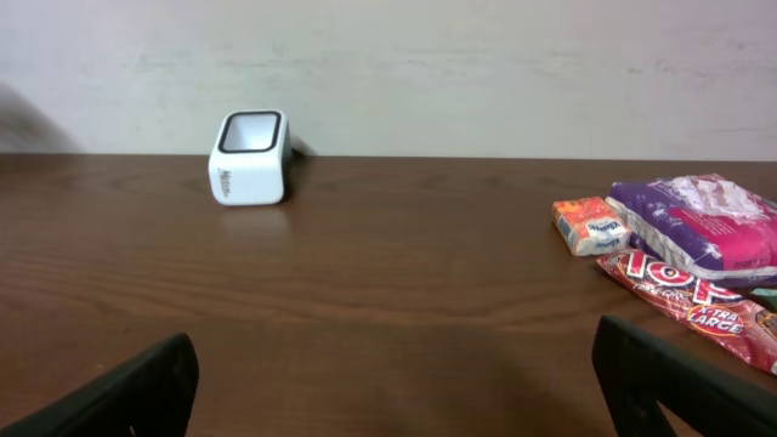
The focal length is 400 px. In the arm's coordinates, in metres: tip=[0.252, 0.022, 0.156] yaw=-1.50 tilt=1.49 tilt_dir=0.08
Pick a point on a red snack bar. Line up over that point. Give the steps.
Red snack bar: pixel (726, 317)
Going straight down, the gripper lands: below the image
Offset right in the image: about 0.256 m
Offset up in the image: about 0.159 m
Image right, in the arm's axes = (cos(yaw), sin(yaw)) = (cos(-1.50), sin(-1.50)) = (0.071, -0.997)
Image up, in the arm's axes = (-sin(yaw), cos(yaw)) = (0.997, 0.071)
Move = offset right * image right + offset up * image up = 0.256 * (0.071, -0.997) + 0.159 * (0.997, 0.071) = (0.177, -0.244) m
Target = tip + move = (0.252, 0.022) + (0.177, -0.244) = (0.429, -0.222) m
Distance to move = sqrt(0.177^2 + (-0.244)^2) = 0.301 m
Lined up to begin with (within 0.02 m)? 0.301 >= 0.02, so no
